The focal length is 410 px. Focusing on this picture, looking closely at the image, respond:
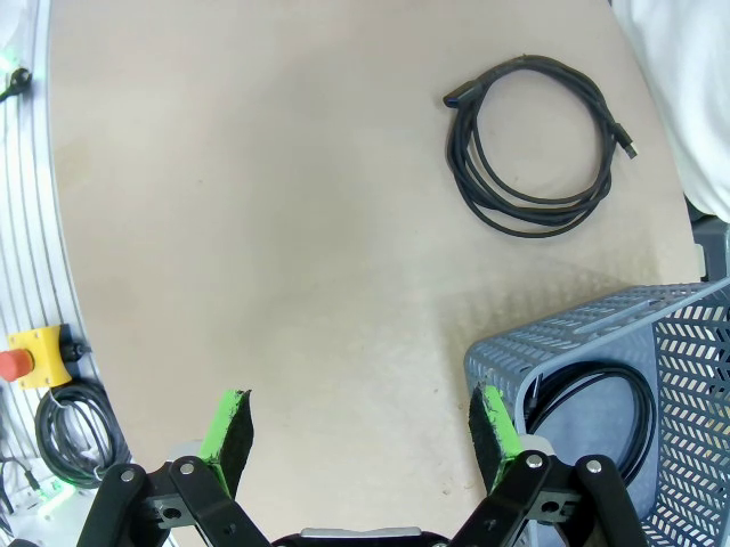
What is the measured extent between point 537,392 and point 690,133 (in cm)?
30.3

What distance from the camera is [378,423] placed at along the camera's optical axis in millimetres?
324

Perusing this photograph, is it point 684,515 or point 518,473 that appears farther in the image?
point 684,515

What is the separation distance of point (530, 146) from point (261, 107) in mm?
230

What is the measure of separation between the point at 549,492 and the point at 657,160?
40.1 centimetres

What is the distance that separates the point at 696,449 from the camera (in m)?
0.283

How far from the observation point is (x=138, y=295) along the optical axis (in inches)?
12.07

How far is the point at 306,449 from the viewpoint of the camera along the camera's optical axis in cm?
32.0

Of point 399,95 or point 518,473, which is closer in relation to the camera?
point 518,473

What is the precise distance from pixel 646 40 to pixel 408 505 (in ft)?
1.719

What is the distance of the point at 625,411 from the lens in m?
0.336

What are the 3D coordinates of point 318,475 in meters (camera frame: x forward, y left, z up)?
(0.322, 0.039, -0.163)

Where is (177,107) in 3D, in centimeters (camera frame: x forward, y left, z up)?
(30.3, 15.8, 14.8)

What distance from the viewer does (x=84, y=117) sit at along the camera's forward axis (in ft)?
0.972

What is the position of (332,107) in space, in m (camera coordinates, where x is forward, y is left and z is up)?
(0.312, 0.026, 0.141)

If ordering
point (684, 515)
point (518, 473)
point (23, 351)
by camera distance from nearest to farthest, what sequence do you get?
point (518, 473) < point (684, 515) < point (23, 351)

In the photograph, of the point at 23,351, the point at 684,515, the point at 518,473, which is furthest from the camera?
the point at 23,351

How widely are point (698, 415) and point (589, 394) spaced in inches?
4.70

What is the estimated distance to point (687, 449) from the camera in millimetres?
297

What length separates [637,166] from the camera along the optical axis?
333 mm

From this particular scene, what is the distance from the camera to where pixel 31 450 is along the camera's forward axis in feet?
1.416

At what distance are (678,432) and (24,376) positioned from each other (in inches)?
29.26
